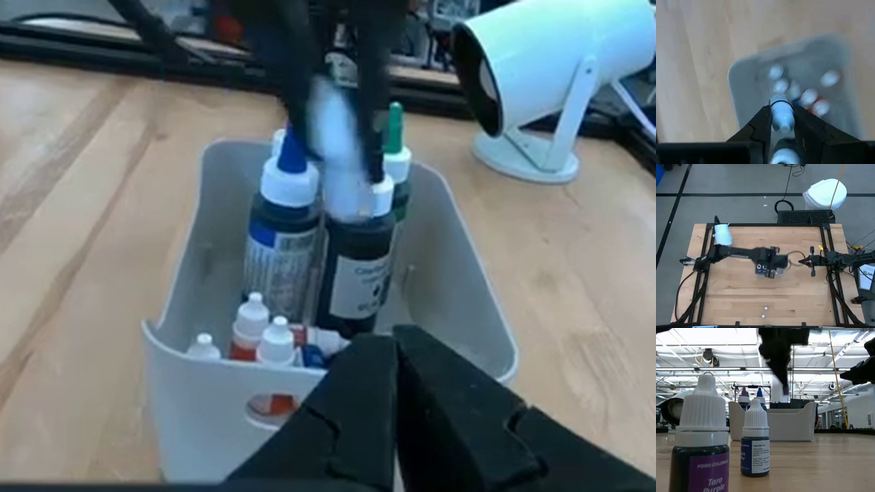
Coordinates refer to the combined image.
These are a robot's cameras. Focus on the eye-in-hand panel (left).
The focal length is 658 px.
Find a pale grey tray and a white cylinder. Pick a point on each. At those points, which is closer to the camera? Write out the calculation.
Pale grey tray: at (200, 390), depth ≈ 22.7 cm
White cylinder: at (564, 53), depth ≈ 54.4 cm
Compare the depths: 22.7 < 54.4
Closer: pale grey tray
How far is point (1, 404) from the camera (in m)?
0.29
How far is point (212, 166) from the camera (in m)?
0.37
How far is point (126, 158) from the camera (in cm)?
52.3
